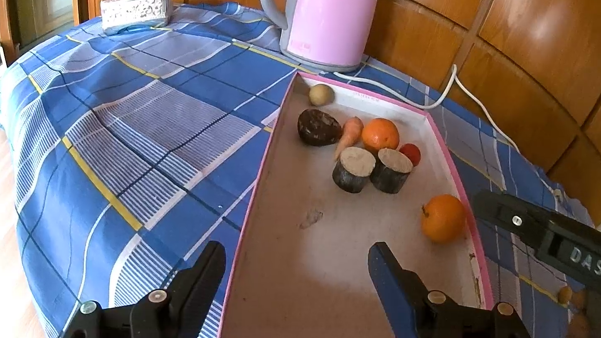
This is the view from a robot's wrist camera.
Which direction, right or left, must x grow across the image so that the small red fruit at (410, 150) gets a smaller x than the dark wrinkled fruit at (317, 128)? left
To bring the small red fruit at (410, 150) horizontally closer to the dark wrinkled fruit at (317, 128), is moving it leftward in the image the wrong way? no
